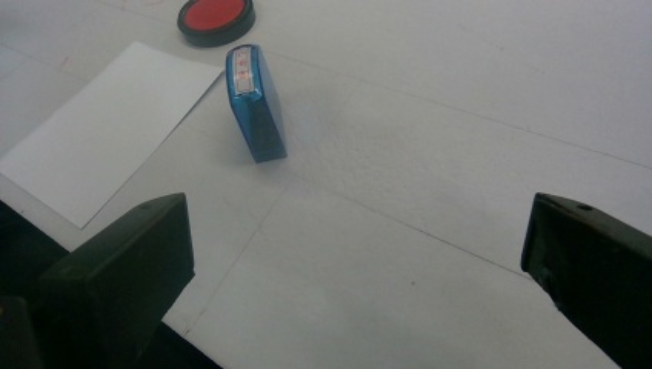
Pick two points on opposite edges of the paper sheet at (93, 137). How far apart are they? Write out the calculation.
Actual size ≈ 14.9 cm
Endpoints: (38, 197), (170, 56)
Apparent size = √((170 - 38)² + (197 - 56)²) = 193 px
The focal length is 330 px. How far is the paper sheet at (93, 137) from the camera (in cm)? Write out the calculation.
Depth = focal length · actual size / apparent size = 330 · 14.9 / 193 = 25.5 cm
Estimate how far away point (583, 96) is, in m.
0.213
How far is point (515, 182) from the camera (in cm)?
18.9
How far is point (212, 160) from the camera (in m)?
0.224
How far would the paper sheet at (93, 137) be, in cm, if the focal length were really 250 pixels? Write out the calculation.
Depth = focal length · actual size / apparent size = 250 · 14.9 / 193 = 19.3 cm
